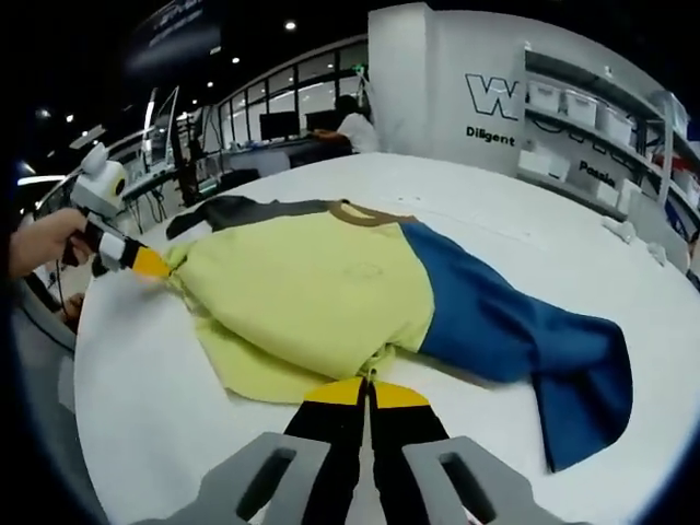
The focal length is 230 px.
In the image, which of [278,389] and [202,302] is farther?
[202,302]

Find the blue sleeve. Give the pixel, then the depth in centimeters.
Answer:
(514, 340), 13.2 centimeters

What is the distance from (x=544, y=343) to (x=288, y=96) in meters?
4.96

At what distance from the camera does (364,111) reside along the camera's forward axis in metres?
1.91

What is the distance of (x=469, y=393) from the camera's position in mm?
120

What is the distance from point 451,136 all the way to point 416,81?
71.1cm

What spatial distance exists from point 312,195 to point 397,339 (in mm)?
373

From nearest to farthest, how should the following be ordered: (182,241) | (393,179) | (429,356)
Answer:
(429,356)
(182,241)
(393,179)

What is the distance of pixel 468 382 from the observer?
0.416 ft

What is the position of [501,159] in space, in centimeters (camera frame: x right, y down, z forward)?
(142.5, -119.1, 185.0)

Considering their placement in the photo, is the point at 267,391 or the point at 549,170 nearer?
the point at 267,391

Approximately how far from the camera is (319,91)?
2.95m

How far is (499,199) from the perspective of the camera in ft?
1.44

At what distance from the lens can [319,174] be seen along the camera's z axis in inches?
23.55

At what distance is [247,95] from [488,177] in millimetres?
5910

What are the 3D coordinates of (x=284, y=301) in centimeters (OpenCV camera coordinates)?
(-5.8, 2.0, 16.5)

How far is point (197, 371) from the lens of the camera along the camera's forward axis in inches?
5.00

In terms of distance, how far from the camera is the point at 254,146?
86.12 inches
